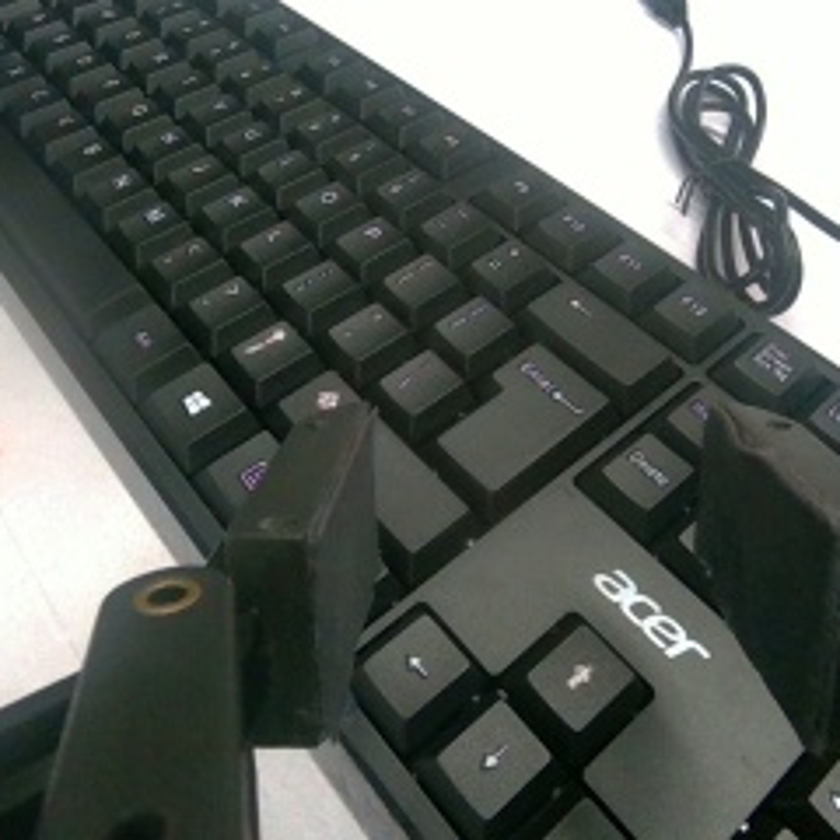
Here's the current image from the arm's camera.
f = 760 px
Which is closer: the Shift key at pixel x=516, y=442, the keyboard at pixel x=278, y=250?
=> The Shift key.
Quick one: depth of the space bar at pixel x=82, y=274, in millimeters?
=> 183 mm.
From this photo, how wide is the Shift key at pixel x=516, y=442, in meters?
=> 0.019 m.
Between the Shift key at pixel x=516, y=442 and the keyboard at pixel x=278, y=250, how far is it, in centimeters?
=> 7.9 cm.
